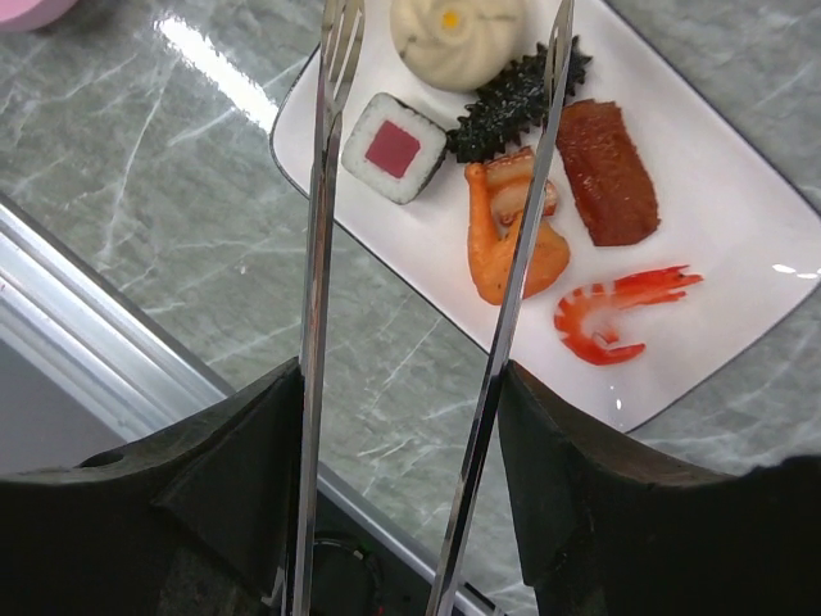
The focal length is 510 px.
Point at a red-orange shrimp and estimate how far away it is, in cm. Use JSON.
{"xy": [576, 315], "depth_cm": 26.7}
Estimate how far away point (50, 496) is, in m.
0.046
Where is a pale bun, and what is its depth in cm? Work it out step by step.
Position in the image: (456, 32)
Opposite edges: (394, 46), (517, 46)
Span in the image = 517 - 394 = 123 px
Physical span ≈ 5.5 cm
Distance = focal length · physical span / span in the image = 510 · 5.5 / 123 = 22.8 cm
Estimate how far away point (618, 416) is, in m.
0.274
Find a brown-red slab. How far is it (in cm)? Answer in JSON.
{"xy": [609, 173], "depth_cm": 23.6}
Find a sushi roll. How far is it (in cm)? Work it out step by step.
Position in the image: (394, 148)
Opposite edges: (356, 124), (433, 175)
Span in the image = √((433 - 356)² + (175 - 124)²) = 92 px
Physical span ≈ 4.4 cm
Distance = focal length · physical span / span in the image = 510 · 4.4 / 92 = 24.4 cm
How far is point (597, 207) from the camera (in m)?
0.244
